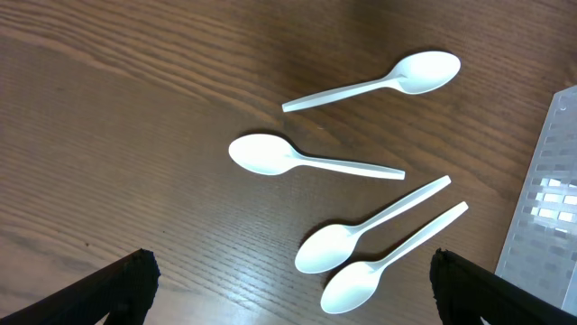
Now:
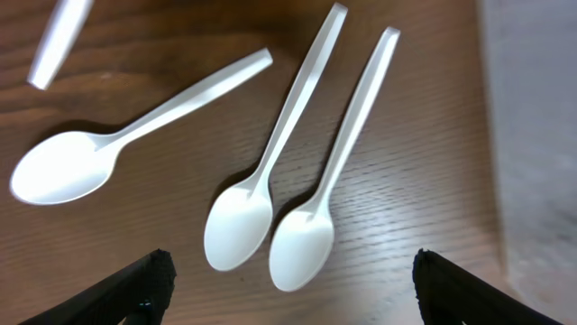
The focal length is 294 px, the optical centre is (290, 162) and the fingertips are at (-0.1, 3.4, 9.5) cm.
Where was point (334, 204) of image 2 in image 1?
[385, 274]
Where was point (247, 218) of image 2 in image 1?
[336, 248]
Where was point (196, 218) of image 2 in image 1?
[301, 229]
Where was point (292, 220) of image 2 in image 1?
[358, 267]
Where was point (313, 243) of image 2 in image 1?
[360, 289]
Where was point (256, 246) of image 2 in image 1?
[327, 269]
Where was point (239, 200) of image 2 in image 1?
[339, 235]
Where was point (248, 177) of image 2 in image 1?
[353, 226]
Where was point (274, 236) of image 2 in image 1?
[341, 269]
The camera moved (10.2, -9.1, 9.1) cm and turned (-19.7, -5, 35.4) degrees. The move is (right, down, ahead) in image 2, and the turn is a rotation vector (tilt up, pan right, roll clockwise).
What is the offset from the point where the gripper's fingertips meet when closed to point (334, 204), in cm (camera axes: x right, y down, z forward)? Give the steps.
Same point in image 1: (385, 274)
Lens distortion: small
Without the rotation = (385, 274) rotated by (19.7, 5, -35.4) degrees = (427, 94)
Parallax in y = 94 − 204 = -110 px
Pixels from centre = 94 − 162 = -68 px
Depth = (focal length × move down − pixels from centre × move ahead) ÷ parallax = (294 × (-9.1) − (-68) × 9.1) ÷ (-110) = (-2675.4 − (-618.8)) ÷ (-110) = -2056.6 ÷ (-110) = 18.7 cm
Right of the camera = (x − centre x) × depth ÷ focal length = (334 − 290) × 18.7 ÷ 294 = 2.8 cm
Down from the camera = (y − centre y) × depth ÷ focal length = (204 − 162) × 18.7 ÷ 294 = 2.7 cm
Offset = (right, down, depth) − fingertips = (2.8, 2.7, 18.7) − (-0.1, 3.4, 9.5) = (2.9, -0.7, 9.2) cm
Would closing now pinch that exact spot? no
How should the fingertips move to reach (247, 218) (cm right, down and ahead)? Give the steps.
Same point in image 1: (336, 248)
Lens distortion: small
Without the rotation = (336, 248) rotated by (19.7, 5, -35.4) degrees = (371, 101)
Parallax in x = 371 − 247 = 124 px
Pixels from centre = 371 − 290 = 81 px
Depth = (focal length × move right − pixels from centre × move ahead) ÷ parallax = (294 × 10.2 − 81 × 9.1) ÷ 124 = (2998.8 − 737.1) ÷ 124 = 2261.7 ÷ 124 = 18.2 cm
Right of the camera = (x − centre x) × depth ÷ focal length = (247 − 290) × 18.2 ÷ 294 = -2.7 cm
Down from the camera = (y − centre y) × depth ÷ focal length = (218 − 162) × 18.2 ÷ 294 = 3.5 cm
Offset = (right, down, depth) − fingertips = (-2.7, 3.5, 18.2) − (-0.1, 3.4, 9.5) = (-2.6, 0.1, 8.7) cm
Would closing now pinch that exact spot? no
